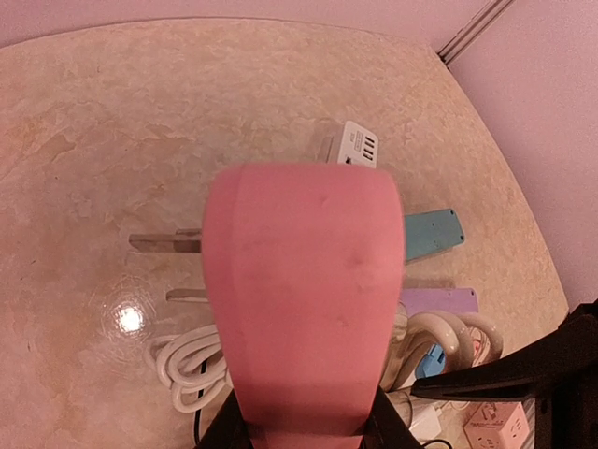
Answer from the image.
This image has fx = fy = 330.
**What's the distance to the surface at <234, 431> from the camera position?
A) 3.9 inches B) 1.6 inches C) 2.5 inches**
C

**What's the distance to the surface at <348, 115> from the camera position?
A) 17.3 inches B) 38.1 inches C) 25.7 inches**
A

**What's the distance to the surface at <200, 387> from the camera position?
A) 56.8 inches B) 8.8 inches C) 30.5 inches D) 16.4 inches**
B

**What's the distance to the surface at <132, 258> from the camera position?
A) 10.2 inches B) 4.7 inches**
A

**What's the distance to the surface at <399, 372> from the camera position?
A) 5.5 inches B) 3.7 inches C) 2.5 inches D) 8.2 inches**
A

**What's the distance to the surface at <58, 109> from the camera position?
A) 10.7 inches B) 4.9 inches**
A

